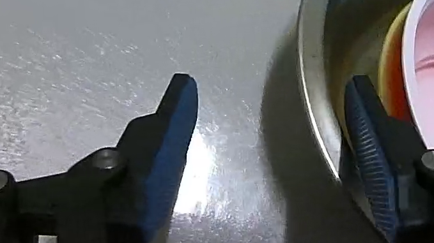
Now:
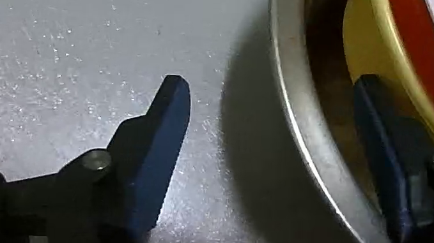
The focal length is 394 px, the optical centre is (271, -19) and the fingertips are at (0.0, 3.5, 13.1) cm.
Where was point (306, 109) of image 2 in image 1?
[324, 117]
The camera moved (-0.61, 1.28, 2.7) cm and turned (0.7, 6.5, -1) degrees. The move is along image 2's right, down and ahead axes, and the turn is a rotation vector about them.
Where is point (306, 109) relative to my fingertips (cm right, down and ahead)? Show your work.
Match in image 1: (324, 117)
Lens distortion: small
Corrected for the turn = (324, 117) rotated by (-0.7, -6.5, 1) degrees = (277, 122)
Disparity in x = 277 - 306 = -29 px
Pixels from centre = 277 - 271 = 6 px
Depth = (focal length * move right - pixels from centre * move ahead) / disparity = (394 * (-0.61) - 6 * 2.7) / (-29) = (-240.34 - 16.2) / (-29) = -256.54 / (-29) = 8.8 cm
Right of the camera = (x - centre x) * depth / focal length = (306 - 271) * 8.8 / 394 = 0.8 cm
Down from the camera = (y - centre y) * depth / focal length = (109 - (-19)) * 8.8 / 394 = 2.9 cm
From the fingertips = (right, down, depth) - fingertips = (0.8, 2.9, 8.8) - (0.0, 3.5, 13.1) = (0.8, -0.6, -4.3) cm
Between the fingers? maybe
